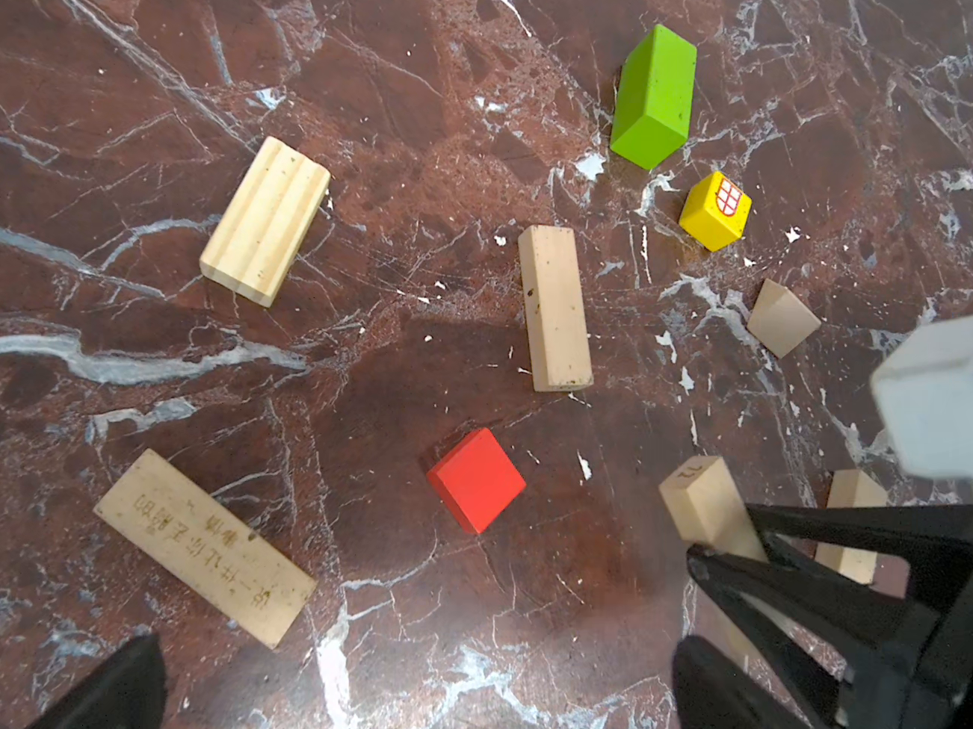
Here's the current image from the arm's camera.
> Which side of the red cube @ (478,482) would I tap, right or left as seen in the image, to move it closer to the small wood block @ (154,506)?
right
> To move the view from the red cube @ (478,482) over to the small wood block @ (154,506), should the frame pan left or right?
left
